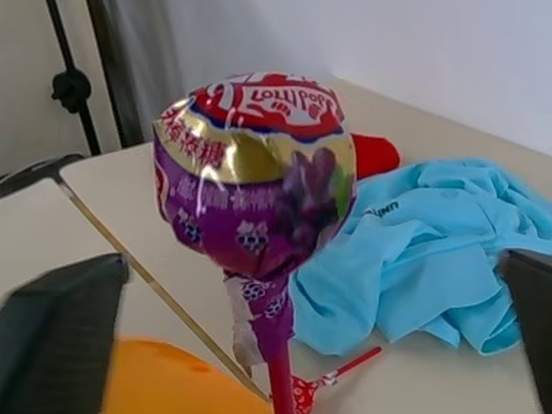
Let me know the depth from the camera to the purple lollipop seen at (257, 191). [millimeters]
116

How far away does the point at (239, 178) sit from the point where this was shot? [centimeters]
11.5

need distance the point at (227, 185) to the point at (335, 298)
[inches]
11.8

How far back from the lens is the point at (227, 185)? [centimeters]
11.6

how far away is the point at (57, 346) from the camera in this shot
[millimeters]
72

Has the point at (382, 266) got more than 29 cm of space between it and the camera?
Yes

